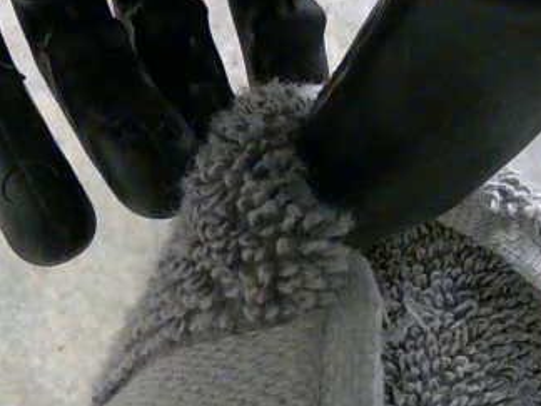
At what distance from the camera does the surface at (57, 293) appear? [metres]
roughly 0.665m
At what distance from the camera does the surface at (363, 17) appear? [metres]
roughly 0.949m
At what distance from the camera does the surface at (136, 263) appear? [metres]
roughly 0.710m
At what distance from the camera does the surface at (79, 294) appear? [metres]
roughly 0.674m
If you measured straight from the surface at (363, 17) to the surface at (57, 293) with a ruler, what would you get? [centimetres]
roughly 57.2cm
